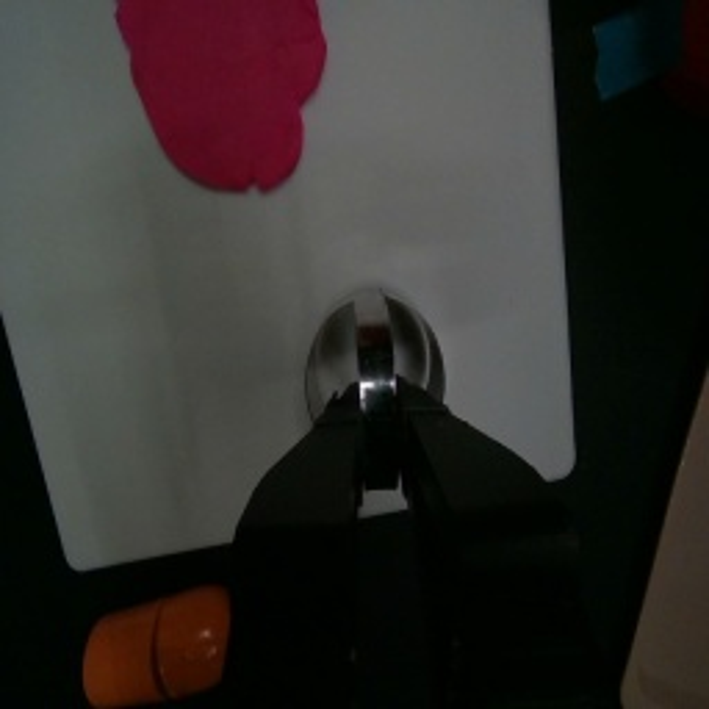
Give me the range from the camera to the spot at (433,156). Report lengths in inches. No need to be exact.
=> Approximately 8 in.
Estimate the camera's range to the spot at (209,123). Report lengths in inches. No need to be exact.
=> Approximately 8 in.
Compute the depth of the spot at (580,148) in camera coordinates. Report lengths in inches. No need to be exact.
=> Approximately 8 in.
Checking: how far is the spot at (366,142) from my camera right now? Report lengths in inches. No need to be exact.
=> Approximately 8 in.
